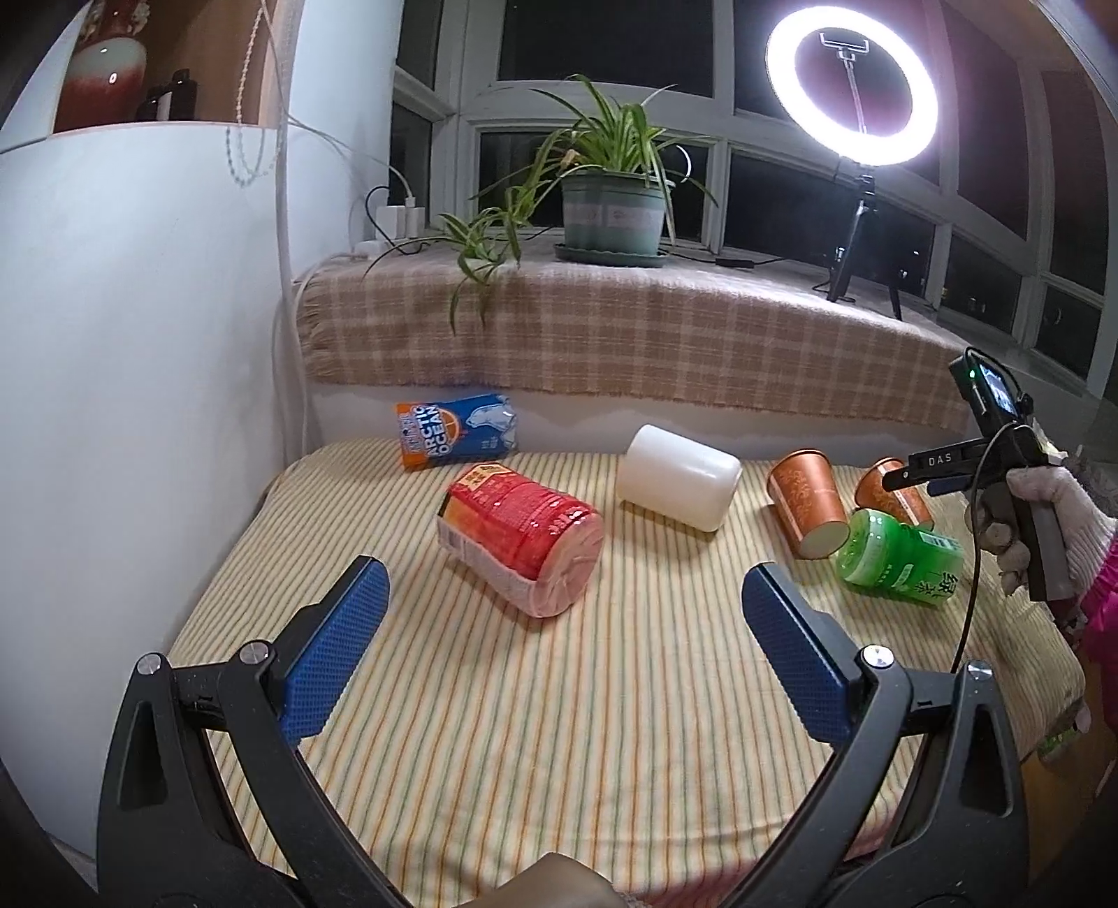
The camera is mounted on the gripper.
### If a divider is placed between the blue-orange packet seen at (472, 427) and the white cup, on which side of it in the image does the blue-orange packet seen at (472, 427) end up, left or right?
left

### Were the blue-orange packet seen at (472, 427) and the white cup swapped, would the camera then see the white cup to the right or left of the blue-orange packet seen at (472, 427)?
left

